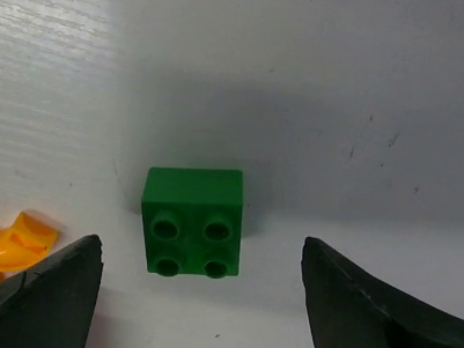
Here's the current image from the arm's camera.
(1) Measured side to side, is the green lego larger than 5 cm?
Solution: nope
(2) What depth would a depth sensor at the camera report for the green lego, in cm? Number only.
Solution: 14.0
